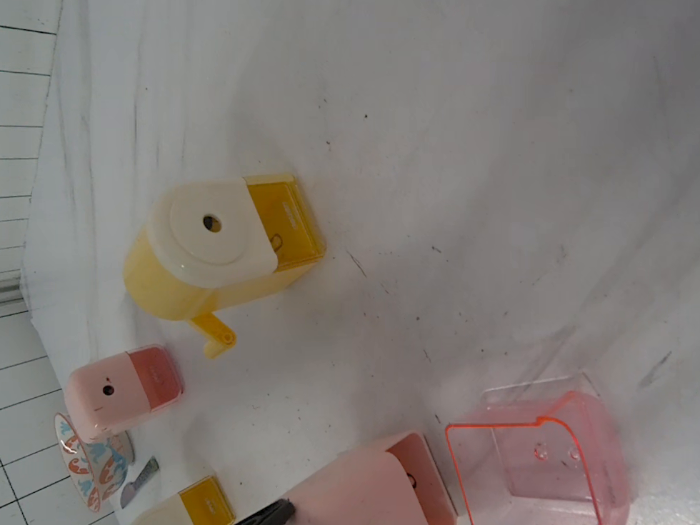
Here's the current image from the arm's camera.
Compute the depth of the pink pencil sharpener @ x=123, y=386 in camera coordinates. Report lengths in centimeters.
about 41.2 centimeters
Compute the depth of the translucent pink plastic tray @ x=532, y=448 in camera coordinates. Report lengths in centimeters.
about 21.5 centimeters
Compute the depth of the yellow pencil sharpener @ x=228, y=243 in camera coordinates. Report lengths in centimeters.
about 22.4 centimeters
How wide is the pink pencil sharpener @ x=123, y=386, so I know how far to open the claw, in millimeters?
about 58 millimeters
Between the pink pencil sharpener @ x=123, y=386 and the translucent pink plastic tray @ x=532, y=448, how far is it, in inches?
about 14.1 inches
